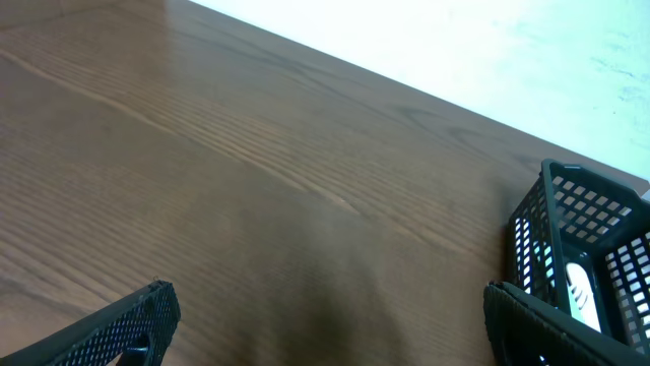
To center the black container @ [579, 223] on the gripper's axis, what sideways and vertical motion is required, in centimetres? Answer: right 28.2 cm, down 12.9 cm
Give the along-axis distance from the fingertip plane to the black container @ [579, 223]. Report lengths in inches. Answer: 9.4 in
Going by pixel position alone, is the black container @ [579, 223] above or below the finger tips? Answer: above
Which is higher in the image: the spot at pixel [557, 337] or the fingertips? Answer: the fingertips
